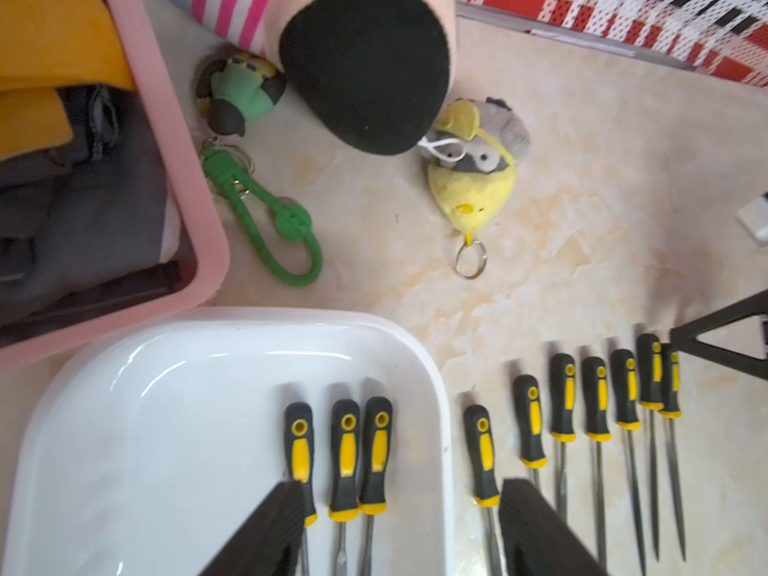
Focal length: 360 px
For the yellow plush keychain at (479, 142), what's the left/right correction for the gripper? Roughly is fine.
right: 0.05 m
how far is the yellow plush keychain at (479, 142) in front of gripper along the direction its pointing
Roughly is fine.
~0.18 m
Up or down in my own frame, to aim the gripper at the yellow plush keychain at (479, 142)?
up
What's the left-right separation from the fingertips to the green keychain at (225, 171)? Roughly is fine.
left: 0.10 m
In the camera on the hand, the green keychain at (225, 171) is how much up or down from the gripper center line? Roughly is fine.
up: 0.05 m
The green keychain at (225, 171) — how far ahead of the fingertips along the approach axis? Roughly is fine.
~0.15 m
